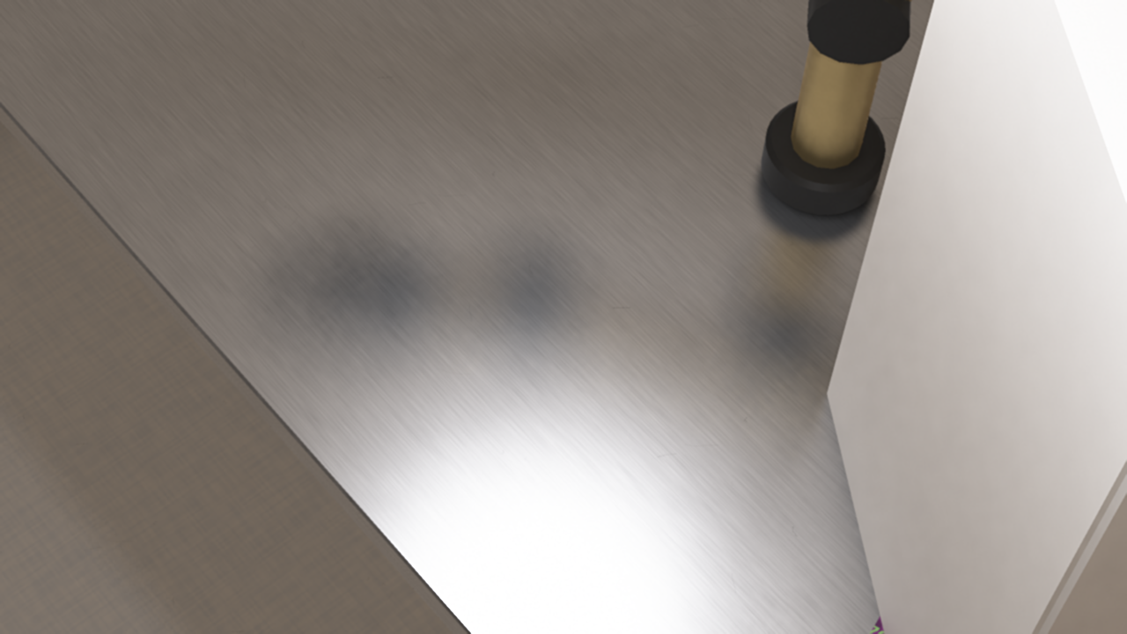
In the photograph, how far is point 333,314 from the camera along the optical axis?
54.29 inches

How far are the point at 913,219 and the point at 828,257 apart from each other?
313 mm

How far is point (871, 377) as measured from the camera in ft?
4.043

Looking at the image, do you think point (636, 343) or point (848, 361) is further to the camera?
point (636, 343)

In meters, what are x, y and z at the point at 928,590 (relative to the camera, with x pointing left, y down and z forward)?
(-0.209, 0.156, 1.149)

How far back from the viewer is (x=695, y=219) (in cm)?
143.3

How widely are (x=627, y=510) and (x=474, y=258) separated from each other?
0.223 metres

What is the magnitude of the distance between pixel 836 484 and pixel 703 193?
24.9 cm

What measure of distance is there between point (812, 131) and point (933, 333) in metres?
0.335

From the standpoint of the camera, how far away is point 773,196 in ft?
4.743

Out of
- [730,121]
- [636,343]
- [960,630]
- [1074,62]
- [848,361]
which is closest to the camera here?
[1074,62]

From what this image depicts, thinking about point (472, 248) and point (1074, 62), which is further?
point (472, 248)

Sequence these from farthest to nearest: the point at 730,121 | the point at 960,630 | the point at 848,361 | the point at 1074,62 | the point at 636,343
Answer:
the point at 730,121 > the point at 636,343 > the point at 848,361 > the point at 960,630 > the point at 1074,62

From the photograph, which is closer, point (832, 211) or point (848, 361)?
point (848, 361)

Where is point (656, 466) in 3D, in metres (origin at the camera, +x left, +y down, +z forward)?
(-0.061, 0.098, 1.322)

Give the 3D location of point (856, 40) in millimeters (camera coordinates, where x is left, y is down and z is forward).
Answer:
(-188, -177, 1288)

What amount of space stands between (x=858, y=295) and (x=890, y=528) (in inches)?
5.70

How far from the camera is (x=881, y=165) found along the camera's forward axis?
4.677 ft

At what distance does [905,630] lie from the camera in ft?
3.965

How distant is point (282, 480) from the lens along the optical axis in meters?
2.351

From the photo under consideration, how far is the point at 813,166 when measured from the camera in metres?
1.418

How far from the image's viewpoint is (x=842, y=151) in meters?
1.402

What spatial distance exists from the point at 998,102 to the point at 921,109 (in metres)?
0.129
